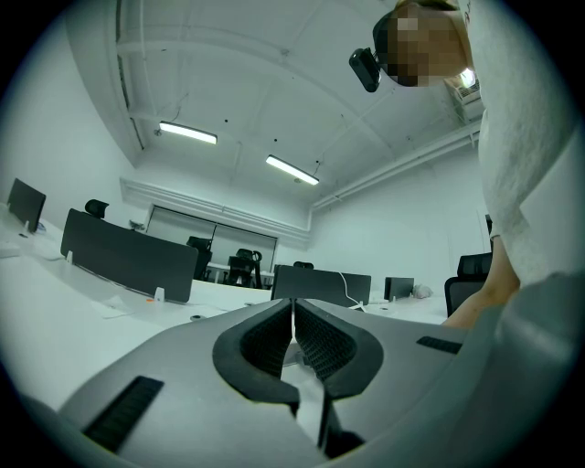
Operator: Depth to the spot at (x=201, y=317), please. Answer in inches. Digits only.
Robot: 16.0
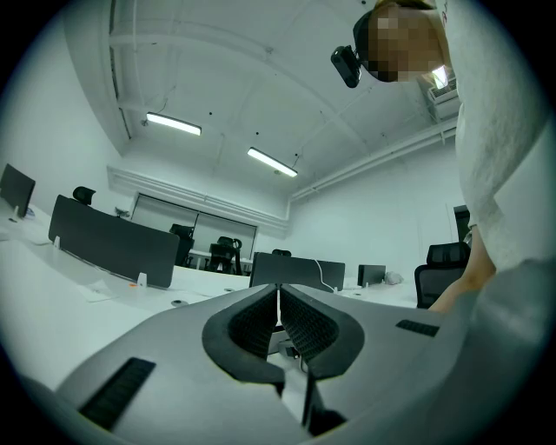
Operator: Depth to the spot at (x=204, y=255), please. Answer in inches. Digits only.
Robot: 107.0
